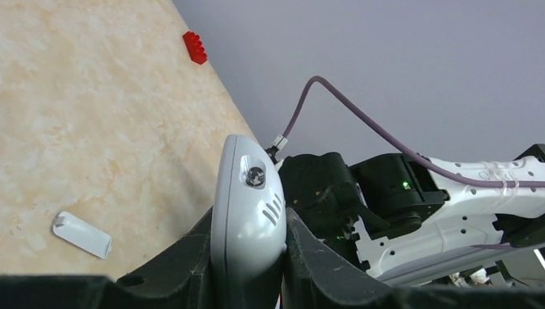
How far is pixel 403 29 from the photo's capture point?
73.6 cm

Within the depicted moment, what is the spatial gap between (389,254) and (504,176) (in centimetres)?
18.2

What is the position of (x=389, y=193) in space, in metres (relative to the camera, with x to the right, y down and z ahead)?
(0.119, 0.041, 0.367)

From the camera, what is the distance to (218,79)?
79.1 centimetres

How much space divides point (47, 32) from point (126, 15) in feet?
0.641

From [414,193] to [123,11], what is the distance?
538 millimetres

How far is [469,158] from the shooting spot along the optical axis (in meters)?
0.769

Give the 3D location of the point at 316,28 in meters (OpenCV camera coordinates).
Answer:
(0.093, -0.270, 0.779)

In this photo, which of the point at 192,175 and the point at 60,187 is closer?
the point at 60,187

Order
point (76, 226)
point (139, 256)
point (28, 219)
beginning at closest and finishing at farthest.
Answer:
point (28, 219) → point (76, 226) → point (139, 256)

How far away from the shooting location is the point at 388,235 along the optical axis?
14.55 inches

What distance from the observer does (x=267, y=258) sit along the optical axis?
97 millimetres

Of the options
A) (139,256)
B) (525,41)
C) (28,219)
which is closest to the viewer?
(28,219)

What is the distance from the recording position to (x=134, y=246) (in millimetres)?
386

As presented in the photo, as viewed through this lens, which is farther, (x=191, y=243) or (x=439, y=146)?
(x=439, y=146)

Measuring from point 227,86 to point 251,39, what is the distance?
12.3 centimetres

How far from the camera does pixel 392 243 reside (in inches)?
20.00

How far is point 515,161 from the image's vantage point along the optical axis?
449mm

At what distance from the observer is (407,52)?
746 mm

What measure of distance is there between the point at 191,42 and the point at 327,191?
0.535 m

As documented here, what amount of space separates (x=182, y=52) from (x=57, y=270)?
51.5 cm

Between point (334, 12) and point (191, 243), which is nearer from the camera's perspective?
point (191, 243)

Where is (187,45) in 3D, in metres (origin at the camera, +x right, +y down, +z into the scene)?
(-0.177, -0.226, 0.736)
